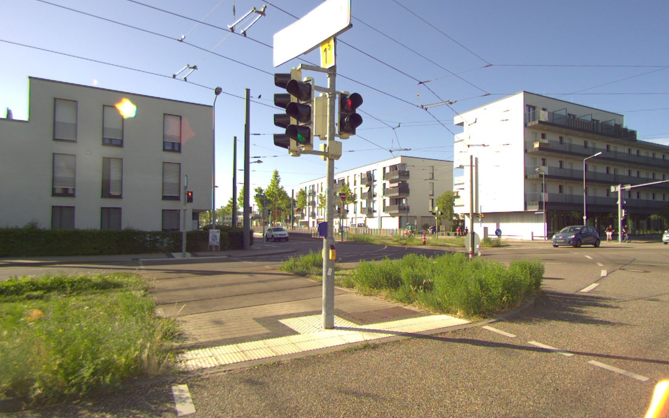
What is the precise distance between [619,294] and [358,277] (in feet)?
17.1

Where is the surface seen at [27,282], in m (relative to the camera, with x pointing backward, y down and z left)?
(-7.44, 1.42, 6.16)

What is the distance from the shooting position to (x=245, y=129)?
79.6ft

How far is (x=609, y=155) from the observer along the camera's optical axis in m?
47.6

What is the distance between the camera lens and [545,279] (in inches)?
346

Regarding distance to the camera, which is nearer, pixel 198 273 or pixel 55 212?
pixel 198 273

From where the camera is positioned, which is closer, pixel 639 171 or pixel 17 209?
pixel 17 209

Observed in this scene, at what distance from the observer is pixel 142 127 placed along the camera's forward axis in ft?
74.2

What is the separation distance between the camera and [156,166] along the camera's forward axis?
22907 millimetres

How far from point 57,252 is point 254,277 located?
42.6 ft

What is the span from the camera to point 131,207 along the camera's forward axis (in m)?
22.2

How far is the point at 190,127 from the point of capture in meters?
24.0

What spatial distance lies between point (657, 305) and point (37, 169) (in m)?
25.8

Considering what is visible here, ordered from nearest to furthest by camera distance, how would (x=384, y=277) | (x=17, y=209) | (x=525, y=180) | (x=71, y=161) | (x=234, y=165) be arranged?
(x=384, y=277), (x=17, y=209), (x=71, y=161), (x=234, y=165), (x=525, y=180)

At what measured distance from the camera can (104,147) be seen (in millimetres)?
21569

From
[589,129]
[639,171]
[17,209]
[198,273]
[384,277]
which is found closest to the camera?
[384,277]

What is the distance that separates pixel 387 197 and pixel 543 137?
94.6 ft

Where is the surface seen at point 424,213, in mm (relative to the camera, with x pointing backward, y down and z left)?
(-67500, 748, -16461)

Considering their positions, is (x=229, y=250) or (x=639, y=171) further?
(x=639, y=171)

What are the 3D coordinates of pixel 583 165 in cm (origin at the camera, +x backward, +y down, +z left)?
(-4802, -539, -3228)

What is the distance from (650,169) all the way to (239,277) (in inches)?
2679

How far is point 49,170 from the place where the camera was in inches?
799

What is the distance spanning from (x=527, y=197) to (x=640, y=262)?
32.9 metres
